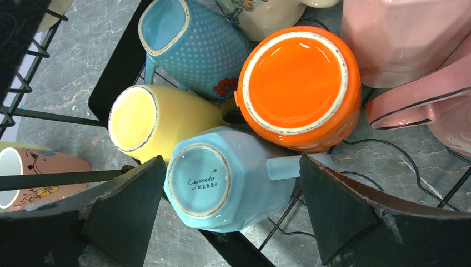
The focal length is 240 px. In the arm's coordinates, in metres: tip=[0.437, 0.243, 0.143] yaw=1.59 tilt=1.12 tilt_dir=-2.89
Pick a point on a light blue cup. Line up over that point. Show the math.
Light blue cup: at (233, 173)
Spot straight below the gripper: (231, 161)
Error right in the image ≈ 0.004 m
Error up in the image ≈ -0.008 m
Image right, in the arm's axes = (cos(yaw), sin(yaw)) = (cos(1.59), sin(1.59)) = (-0.019, 1.000)
Image up, in the arm's axes = (-sin(yaw), cos(yaw)) = (-1.000, -0.019)
Move = error right × image right + error up × image up = 0.004 × (-0.019, 1.000) + (-0.008) × (-1.000, -0.019) = (0.008, 0.004) m
New position = tip + move = (0.437, 0.243) + (0.008, 0.004) = (0.445, 0.247) m
Distance to move = √(0.008² + 0.004²) = 0.009 m
Lined up before moving (within 0.02 m)? 0.009 < 0.02, so yes
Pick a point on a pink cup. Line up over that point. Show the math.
Pink cup: at (430, 101)
Spot straight below the gripper: (231, 161)
Error right in the image ≈ 0.111 m
Error up in the image ≈ 0.031 m
Image right, in the arm's axes = (cos(yaw), sin(yaw)) = (cos(1.59), sin(1.59)) = (-0.019, 1.000)
Image up, in the arm's axes = (-sin(yaw), cos(yaw)) = (-1.000, -0.019)
Move = error right × image right + error up × image up = 0.111 × (-0.019, 1.000) + 0.031 × (-1.000, -0.019) = (-0.033, 0.110) m
New position = tip + move = (0.437, 0.243) + (-0.033, 0.110) = (0.404, 0.353) m
Distance to move = √((-0.033)² + 0.110²) = 0.115 m
Lined up before moving (within 0.02 m)? 0.115 ≥ 0.02, so no
